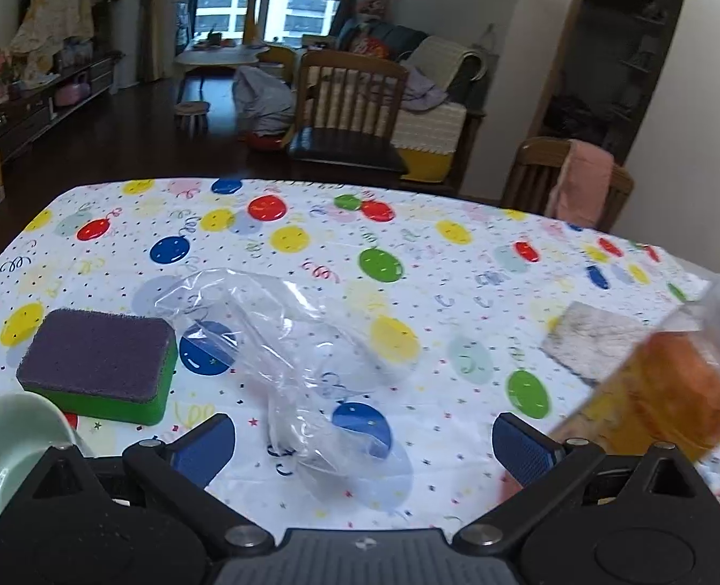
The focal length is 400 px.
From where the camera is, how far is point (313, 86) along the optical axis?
1526 millimetres

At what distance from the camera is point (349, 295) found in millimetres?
342

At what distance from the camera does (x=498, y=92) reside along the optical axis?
1.766m

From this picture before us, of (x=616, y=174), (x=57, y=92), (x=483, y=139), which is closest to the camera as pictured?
(x=616, y=174)

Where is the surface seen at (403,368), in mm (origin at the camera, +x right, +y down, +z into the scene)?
(32, 56, 291)

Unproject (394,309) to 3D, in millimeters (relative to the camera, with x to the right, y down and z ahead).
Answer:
(29, 15, 339)

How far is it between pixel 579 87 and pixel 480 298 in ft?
12.083

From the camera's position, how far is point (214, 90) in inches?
129.27

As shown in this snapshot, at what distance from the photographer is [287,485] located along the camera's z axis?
8.21 inches

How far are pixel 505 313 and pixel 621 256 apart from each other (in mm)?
316

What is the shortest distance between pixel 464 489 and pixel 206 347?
0.202m

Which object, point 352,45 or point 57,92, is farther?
point 352,45

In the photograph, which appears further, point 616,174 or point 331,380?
point 616,174

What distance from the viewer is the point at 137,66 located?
3.367 meters

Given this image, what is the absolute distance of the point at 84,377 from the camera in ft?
0.658

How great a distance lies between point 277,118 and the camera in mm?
2116

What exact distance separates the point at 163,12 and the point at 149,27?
0.261m

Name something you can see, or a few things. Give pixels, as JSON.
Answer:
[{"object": "crumpled clear plastic bag", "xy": [293, 349]}]
